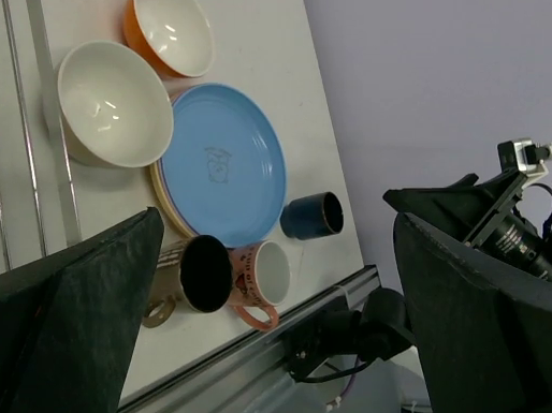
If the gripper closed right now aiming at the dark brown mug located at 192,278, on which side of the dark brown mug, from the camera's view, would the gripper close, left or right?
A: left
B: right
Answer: B
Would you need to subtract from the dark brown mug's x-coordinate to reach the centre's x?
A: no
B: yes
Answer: A
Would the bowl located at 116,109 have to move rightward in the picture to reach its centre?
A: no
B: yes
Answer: B
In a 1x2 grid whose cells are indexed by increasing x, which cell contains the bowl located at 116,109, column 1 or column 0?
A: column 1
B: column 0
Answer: B
